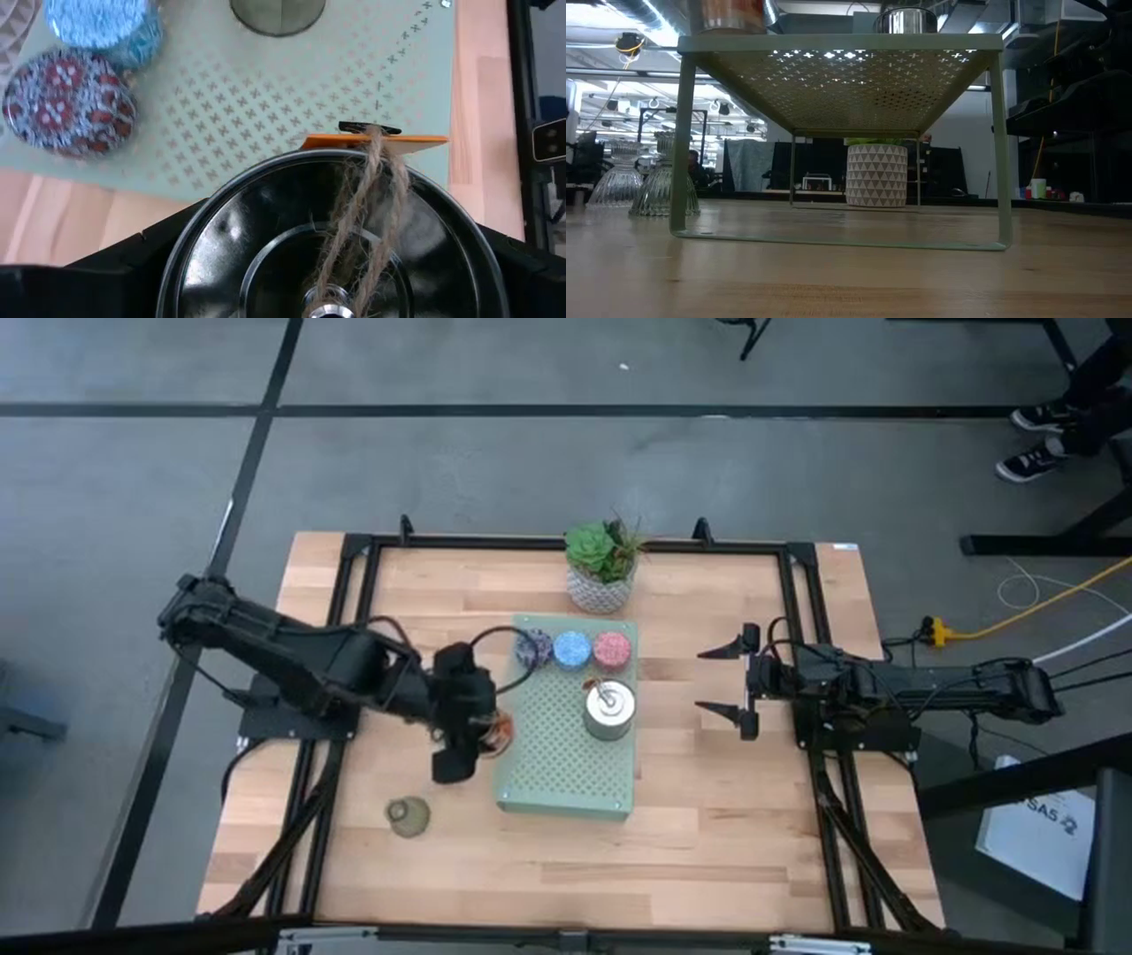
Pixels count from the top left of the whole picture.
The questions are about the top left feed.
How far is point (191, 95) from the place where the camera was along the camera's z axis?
0.679 feet

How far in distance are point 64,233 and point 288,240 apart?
33.7cm

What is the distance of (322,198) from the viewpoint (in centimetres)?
7.5

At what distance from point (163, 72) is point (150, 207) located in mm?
168

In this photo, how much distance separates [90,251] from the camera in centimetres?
30.2

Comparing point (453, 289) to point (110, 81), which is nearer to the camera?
point (453, 289)

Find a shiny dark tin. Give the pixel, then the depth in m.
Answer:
[323, 247], 0.073 m

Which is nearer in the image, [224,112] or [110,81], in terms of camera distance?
[110,81]

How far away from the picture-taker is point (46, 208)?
0.311 metres

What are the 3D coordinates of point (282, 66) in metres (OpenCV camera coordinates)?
(-0.003, -0.072, 0.216)

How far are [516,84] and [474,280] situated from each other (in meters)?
0.419

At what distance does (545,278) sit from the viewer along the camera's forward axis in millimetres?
55

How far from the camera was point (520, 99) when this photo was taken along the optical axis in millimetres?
367

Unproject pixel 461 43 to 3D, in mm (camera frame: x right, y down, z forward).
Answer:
(241, -163, 388)

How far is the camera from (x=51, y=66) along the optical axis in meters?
0.164

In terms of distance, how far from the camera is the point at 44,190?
0.315 m
